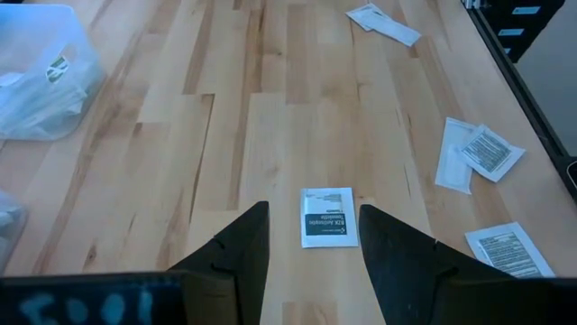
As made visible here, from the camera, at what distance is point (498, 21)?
55.7 centimetres

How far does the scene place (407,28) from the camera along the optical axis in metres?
0.42

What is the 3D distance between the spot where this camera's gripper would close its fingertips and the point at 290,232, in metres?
0.16

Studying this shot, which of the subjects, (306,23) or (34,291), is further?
(306,23)

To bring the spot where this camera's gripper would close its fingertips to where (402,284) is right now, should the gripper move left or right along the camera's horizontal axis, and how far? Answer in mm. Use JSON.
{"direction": "right", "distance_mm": 18}

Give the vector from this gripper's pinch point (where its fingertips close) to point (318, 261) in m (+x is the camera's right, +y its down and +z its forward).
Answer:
(0.013, 0.063, 0.140)

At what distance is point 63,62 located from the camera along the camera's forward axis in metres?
0.32

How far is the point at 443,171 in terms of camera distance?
292 millimetres

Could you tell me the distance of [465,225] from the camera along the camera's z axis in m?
0.26

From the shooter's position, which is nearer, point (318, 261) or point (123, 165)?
point (318, 261)

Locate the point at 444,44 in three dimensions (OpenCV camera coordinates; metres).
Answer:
(0.212, -0.166, 0.398)

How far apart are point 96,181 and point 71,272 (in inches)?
3.52

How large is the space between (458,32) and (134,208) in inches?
18.54

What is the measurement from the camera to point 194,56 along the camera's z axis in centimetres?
39.9

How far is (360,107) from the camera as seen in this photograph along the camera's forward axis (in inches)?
13.42

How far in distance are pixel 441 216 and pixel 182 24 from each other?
1.423 ft

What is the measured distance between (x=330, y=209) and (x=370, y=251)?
18.1 cm

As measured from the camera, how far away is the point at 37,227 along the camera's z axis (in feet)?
0.89

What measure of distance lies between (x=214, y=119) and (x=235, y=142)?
0.04 m

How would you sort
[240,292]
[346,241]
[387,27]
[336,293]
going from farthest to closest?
[387,27]
[346,241]
[336,293]
[240,292]

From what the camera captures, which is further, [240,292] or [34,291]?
[240,292]

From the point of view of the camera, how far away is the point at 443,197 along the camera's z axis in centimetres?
27.8

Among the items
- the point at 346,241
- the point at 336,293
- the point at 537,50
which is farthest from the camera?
the point at 537,50

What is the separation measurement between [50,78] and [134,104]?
8.2 cm

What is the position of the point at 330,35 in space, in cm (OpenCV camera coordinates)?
(5.6, -18.5, 41.5)

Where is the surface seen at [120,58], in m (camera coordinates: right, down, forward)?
(-0.237, -0.148, 0.401)

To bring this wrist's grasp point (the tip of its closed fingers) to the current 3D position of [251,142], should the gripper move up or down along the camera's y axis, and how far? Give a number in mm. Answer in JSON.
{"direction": "up", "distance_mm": 44}
